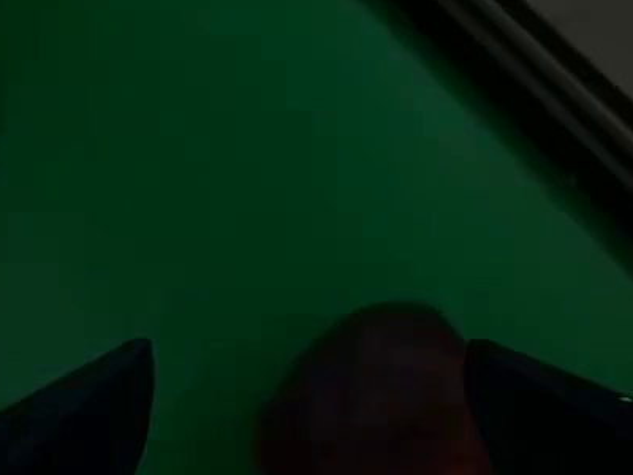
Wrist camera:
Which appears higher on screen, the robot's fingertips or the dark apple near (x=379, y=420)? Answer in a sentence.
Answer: The robot's fingertips are higher in the image.
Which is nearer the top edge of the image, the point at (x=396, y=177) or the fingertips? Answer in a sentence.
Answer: The point at (x=396, y=177) is closer to the top edge than the fingertips.
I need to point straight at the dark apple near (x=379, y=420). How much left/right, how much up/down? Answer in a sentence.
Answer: 2.0cm to the right and 3.0cm down should do it.
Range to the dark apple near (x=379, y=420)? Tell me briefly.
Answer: Around 13.8cm.
